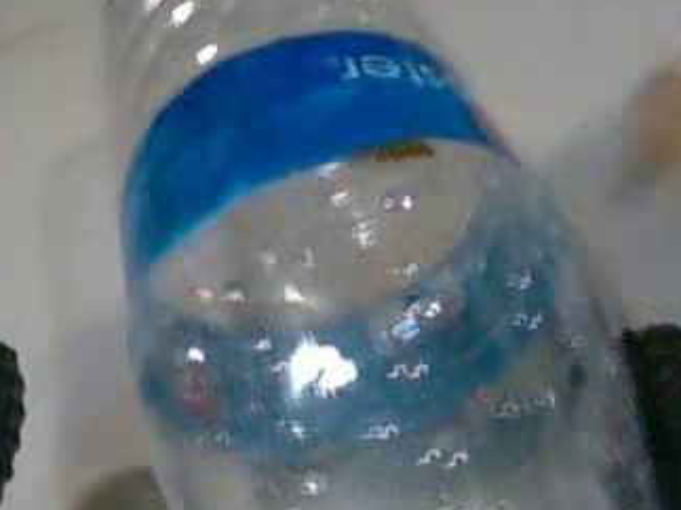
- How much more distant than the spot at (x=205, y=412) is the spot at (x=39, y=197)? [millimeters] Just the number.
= 98
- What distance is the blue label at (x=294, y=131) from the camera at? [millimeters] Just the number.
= 92
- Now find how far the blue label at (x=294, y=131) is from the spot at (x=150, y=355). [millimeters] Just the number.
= 28
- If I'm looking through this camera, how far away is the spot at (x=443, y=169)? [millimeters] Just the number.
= 93
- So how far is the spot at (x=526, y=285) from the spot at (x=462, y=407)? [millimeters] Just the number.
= 16
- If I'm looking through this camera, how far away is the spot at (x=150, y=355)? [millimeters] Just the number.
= 87
